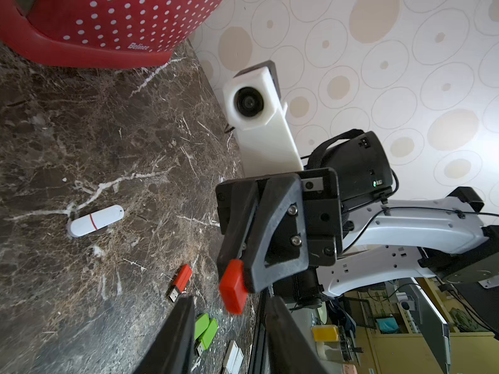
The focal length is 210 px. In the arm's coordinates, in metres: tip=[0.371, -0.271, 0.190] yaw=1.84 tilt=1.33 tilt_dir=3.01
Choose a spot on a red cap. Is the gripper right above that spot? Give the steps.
Red cap: at (232, 289)
Spot straight below the gripper: (46, 330)
Error right in the image: about -0.003 m
Error up in the image: about 0.006 m
Image right, in the arm's axes = (cos(yaw), sin(yaw)) = (cos(1.84), sin(1.84)) = (-0.266, 0.964)
Image up, in the arm's axes = (-sin(yaw), cos(yaw)) = (-0.964, -0.266)
Move = error right * image right + error up * image up = -0.003 * (-0.266, 0.964) + 0.006 * (-0.964, -0.266) = (-0.005, -0.004) m
Target = tip + move = (0.371, -0.271) + (-0.005, -0.004) = (0.366, -0.275) m
Distance to move = sqrt((-0.005)^2 + (-0.004)^2) = 0.006 m
Lined up (within 0.02 m)? 0.006 < 0.02, so yes
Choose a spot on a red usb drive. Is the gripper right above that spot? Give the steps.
Red usb drive: at (178, 286)
Spot straight below the gripper: (46, 330)
Error right in the image: about 0.133 m
Error up in the image: about 0.057 m
Image right, in the arm's axes = (cos(yaw), sin(yaw)) = (cos(1.84), sin(1.84)) = (-0.266, 0.964)
Image up, in the arm's axes = (-sin(yaw), cos(yaw)) = (-0.964, -0.266)
Move = error right * image right + error up * image up = 0.133 * (-0.266, 0.964) + 0.057 * (-0.964, -0.266) = (-0.090, 0.113) m
Target = tip + move = (0.371, -0.271) + (-0.090, 0.113) = (0.281, -0.158) m
Distance to move = sqrt((-0.090)^2 + 0.113^2) = 0.144 m
Lined up (within 0.02 m)? 0.144 >= 0.02, so no
